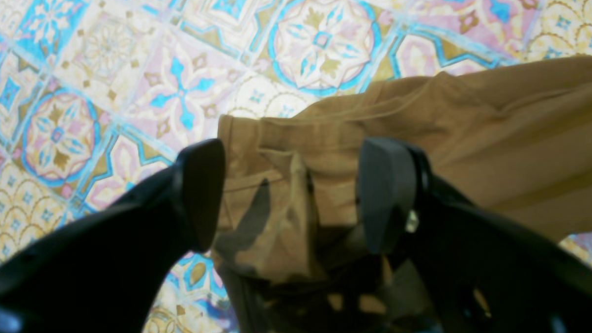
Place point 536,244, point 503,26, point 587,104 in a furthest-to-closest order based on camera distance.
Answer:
point 503,26, point 587,104, point 536,244

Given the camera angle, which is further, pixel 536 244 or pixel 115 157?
pixel 115 157

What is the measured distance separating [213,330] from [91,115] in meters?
0.22

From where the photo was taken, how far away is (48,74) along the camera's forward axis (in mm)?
267

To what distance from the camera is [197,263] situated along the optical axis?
0.21 m

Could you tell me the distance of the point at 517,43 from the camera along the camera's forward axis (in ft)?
0.61

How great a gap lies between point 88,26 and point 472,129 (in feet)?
1.14

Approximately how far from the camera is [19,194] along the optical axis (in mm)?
256

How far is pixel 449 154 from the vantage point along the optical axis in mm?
156

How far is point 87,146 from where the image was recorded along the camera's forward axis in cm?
24.7

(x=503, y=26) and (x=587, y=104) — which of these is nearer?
(x=587, y=104)

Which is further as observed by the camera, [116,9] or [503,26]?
[116,9]

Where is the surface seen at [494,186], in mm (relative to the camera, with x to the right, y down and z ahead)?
(111, 11, 146)

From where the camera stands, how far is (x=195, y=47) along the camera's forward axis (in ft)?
0.78

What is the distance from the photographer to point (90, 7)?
268 millimetres

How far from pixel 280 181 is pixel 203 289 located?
10.9 centimetres

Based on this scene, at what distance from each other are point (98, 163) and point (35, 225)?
0.284 feet

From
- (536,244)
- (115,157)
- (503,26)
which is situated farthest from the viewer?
(115,157)

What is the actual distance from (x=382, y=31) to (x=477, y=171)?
0.414 feet

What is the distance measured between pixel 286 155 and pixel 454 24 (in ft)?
0.52

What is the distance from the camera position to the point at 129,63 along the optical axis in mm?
249

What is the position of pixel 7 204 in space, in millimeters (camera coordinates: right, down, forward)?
(-280, 36, 257)

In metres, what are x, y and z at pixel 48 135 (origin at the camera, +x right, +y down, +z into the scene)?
(-0.237, -0.029, 0.257)
